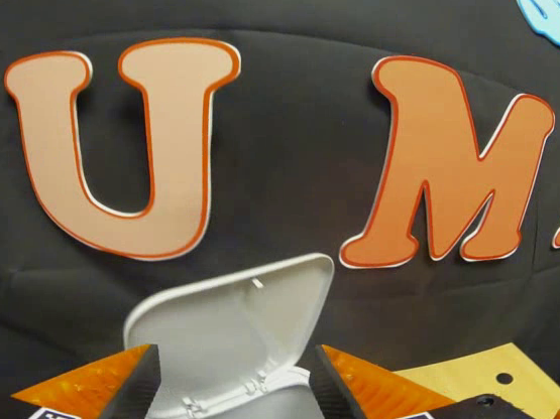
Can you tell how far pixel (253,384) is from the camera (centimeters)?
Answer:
about 32.4cm
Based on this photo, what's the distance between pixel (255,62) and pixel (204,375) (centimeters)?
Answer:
about 36.9cm
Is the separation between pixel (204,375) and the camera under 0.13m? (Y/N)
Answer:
N
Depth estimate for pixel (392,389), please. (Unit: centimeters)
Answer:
about 9.5cm
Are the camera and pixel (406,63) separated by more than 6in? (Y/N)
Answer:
Y
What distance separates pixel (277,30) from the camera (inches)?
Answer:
about 12.6in
